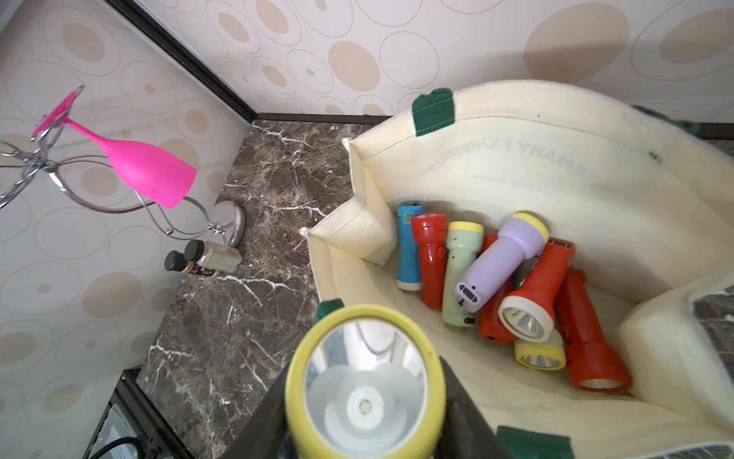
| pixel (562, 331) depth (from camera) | 0.28 meters |
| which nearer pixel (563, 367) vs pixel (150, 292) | pixel (563, 367) |
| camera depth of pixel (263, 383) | 0.48 meters |
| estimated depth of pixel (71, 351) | 0.57 meters |
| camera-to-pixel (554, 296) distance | 0.27 meters |
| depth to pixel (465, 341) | 0.31 meters |
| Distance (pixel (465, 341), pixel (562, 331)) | 0.10 meters |
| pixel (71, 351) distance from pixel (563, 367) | 0.91 meters |
